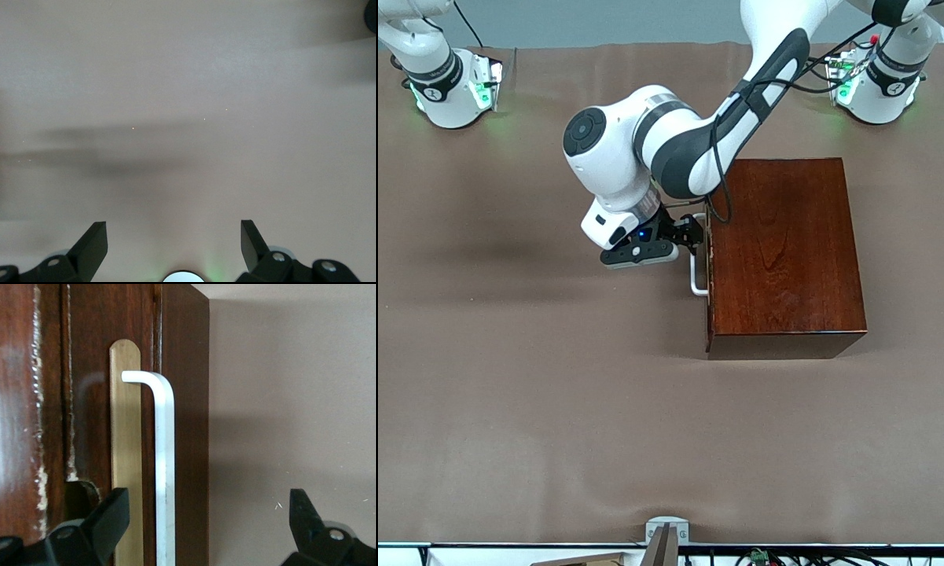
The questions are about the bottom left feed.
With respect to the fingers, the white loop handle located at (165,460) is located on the left.
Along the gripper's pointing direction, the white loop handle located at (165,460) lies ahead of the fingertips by 0.7 centimeters.
